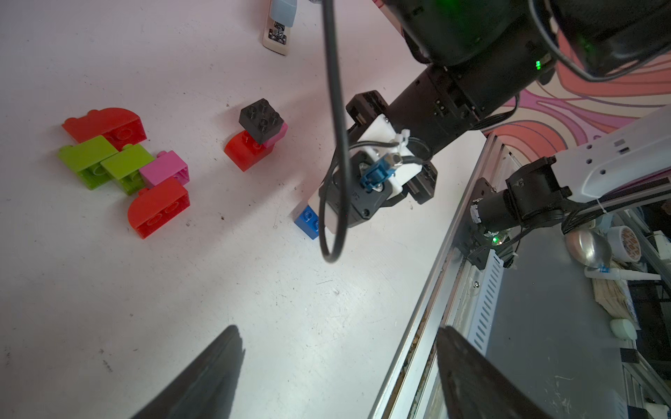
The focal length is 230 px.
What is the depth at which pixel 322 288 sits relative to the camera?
269mm

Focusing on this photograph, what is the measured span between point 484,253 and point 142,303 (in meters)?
0.472

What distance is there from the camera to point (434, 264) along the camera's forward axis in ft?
1.196

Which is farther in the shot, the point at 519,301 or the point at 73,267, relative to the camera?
the point at 519,301

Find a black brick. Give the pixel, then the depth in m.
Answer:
(260, 120), 0.239 m

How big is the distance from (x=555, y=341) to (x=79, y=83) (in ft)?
2.511

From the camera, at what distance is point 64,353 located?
165 millimetres

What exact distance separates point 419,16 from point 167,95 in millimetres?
272

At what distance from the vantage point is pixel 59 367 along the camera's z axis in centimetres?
16.2

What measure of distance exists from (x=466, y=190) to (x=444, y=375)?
0.459m

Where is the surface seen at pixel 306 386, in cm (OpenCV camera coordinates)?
(-2.9, 16.3, 22.8)

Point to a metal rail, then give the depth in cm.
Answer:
(429, 290), 34.1 cm

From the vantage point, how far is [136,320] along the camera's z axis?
0.188 m

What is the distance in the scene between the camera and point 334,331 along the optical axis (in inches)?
10.16

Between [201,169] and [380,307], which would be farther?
[380,307]

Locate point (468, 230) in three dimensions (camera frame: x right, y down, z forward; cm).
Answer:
(23.9, 4.1, 42.2)

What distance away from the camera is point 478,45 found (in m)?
0.137

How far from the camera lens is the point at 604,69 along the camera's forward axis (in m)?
0.136
